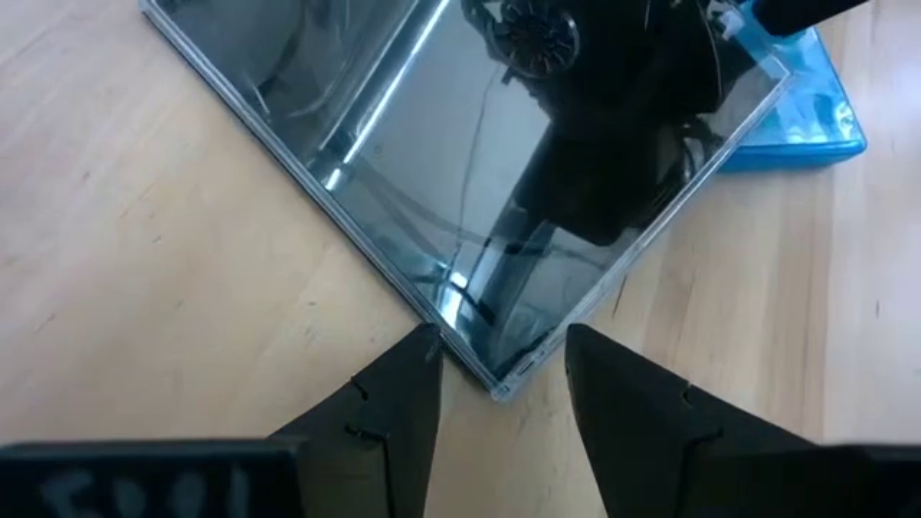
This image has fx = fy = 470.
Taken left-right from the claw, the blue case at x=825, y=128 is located 5.0 inches right.
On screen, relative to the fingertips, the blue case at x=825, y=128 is higher.
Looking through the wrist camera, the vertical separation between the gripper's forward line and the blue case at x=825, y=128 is 1.7 inches up.
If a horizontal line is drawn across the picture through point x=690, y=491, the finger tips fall above it.
